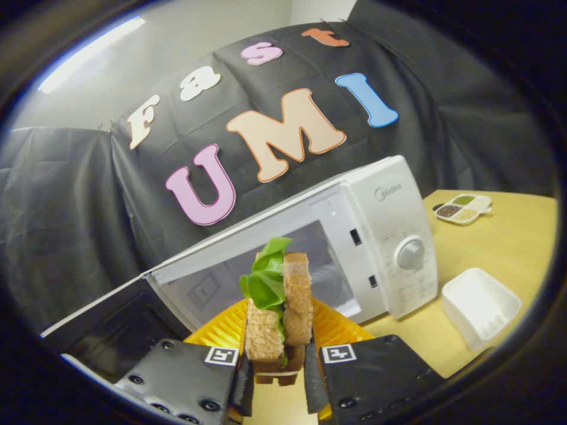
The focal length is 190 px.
1. Let me know the depth of the spot at pixel [258, 118].
Roughly 645 mm from the viewpoint.
2. How much distance separates the camera from the spot at pixel [173, 193]?
Approximately 755 mm.
3. What's the depth of the spot at pixel [359, 136] in this frame?
632 mm.
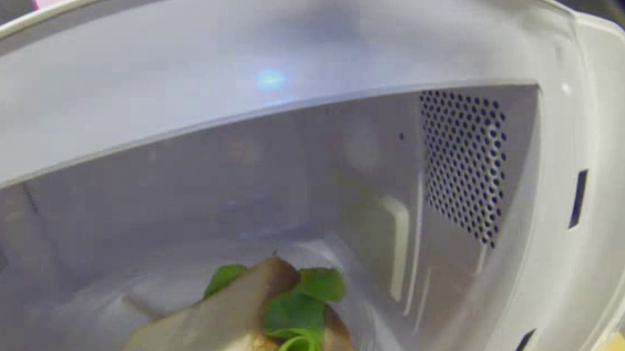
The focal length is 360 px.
4. Let me know the depth of the spot at pixel [233, 65].
Roughly 75 mm from the viewpoint.
5. How much distance separates the camera from the spot at pixel [376, 57]?
Approximately 85 mm.
6. What's the depth of the spot at pixel [60, 159] in this frame?
66 mm.
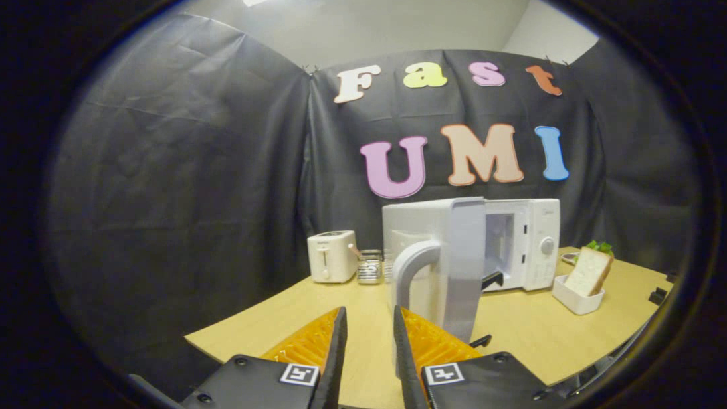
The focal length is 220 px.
7. Let me know the depth of the spot at pixel [515, 347].
Roughly 204 mm from the viewpoint.
8. How much distance separates the camera from the spot at pixel [354, 142]?
Approximately 1076 mm.
9. What's the depth of the spot at pixel [434, 96] in this frame?
936 mm.
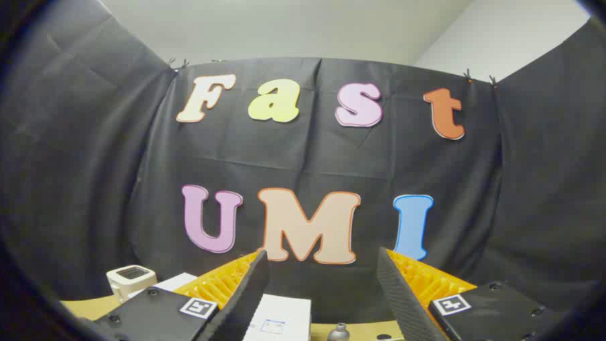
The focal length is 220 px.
10. Let me know the depth of the spot at pixel [476, 237].
Roughly 658 mm from the viewpoint.
11. How much distance separates the camera from the spot at pixel [172, 242]?
Approximately 835 mm.
12. What's the depth of the spot at pixel [342, 284] in this frame?
701 mm.
